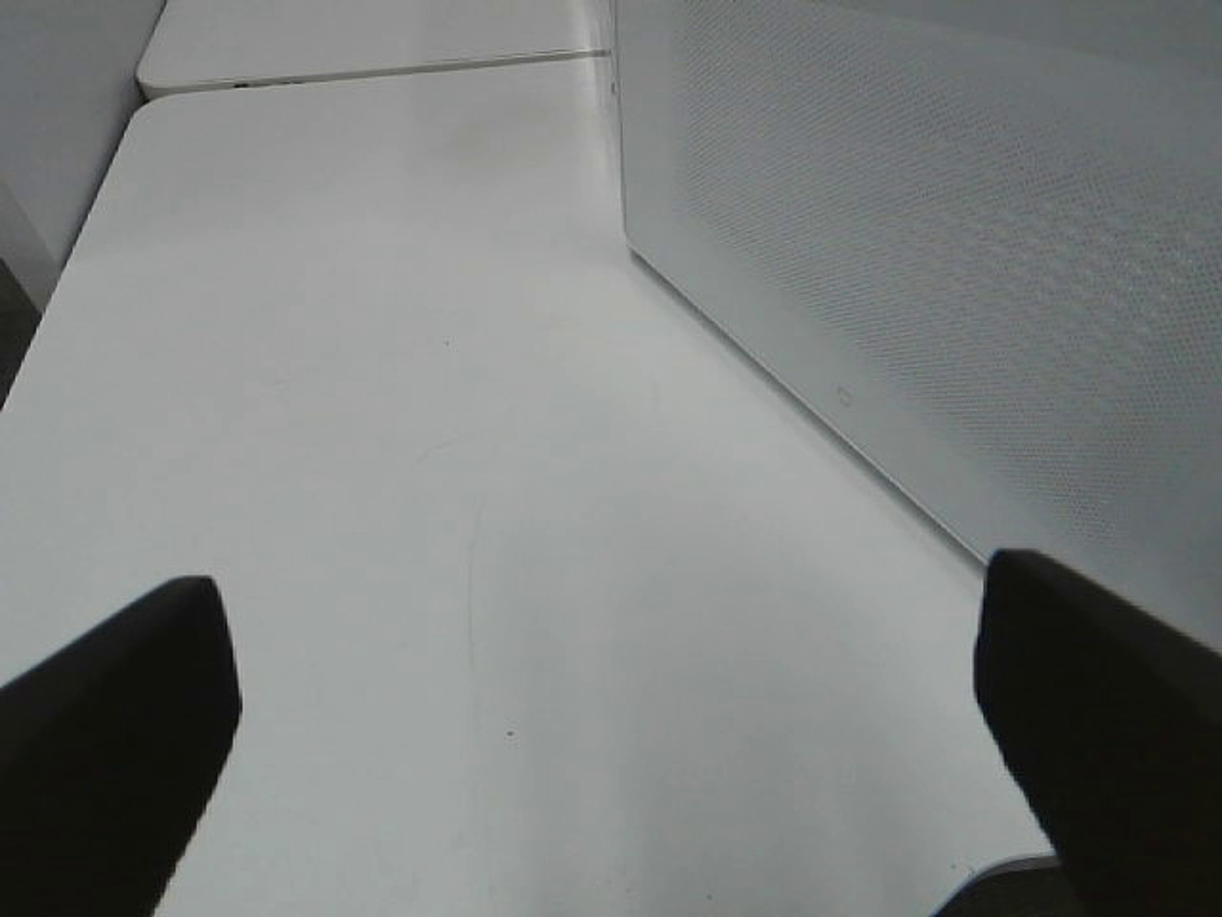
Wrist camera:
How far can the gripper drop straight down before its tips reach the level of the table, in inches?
10.1 inches.
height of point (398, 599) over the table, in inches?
0.0 inches.
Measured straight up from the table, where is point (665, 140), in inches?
4.0 inches.
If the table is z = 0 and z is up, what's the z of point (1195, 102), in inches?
8.9 inches.
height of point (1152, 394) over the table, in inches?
5.6 inches.
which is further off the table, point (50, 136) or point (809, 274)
Point (809, 274).
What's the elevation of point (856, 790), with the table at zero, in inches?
0.0 inches.
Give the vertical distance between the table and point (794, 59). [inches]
7.0 inches.
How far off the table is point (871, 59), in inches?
7.6 inches.
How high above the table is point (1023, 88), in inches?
8.2 inches.
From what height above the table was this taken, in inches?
14.5 inches.
